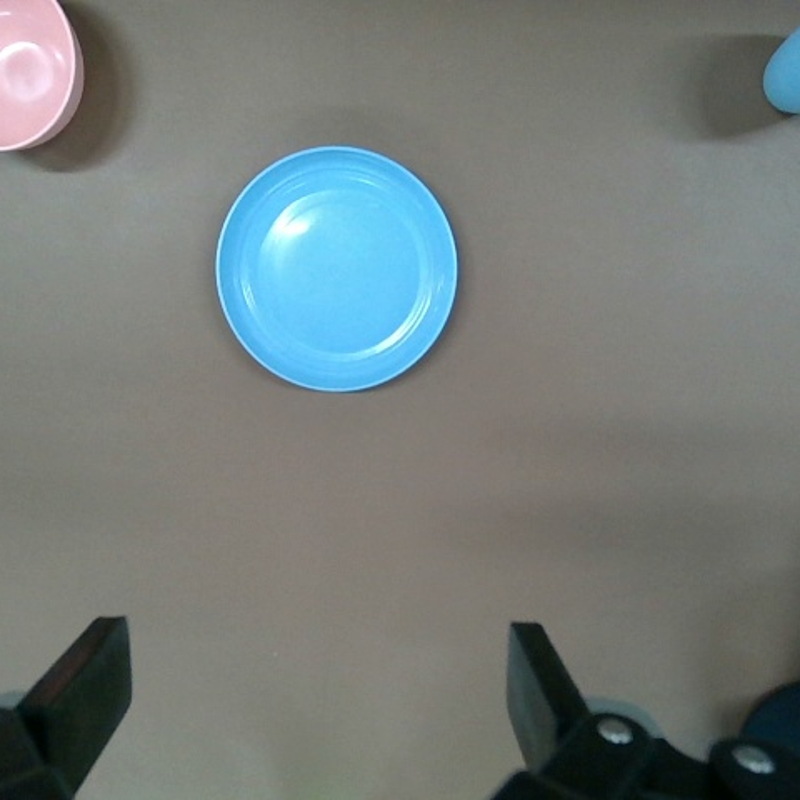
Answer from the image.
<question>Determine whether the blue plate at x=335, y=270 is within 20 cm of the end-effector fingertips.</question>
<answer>no</answer>
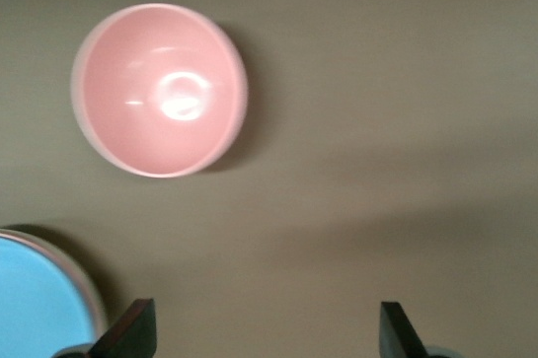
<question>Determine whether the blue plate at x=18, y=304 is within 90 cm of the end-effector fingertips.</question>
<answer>yes</answer>
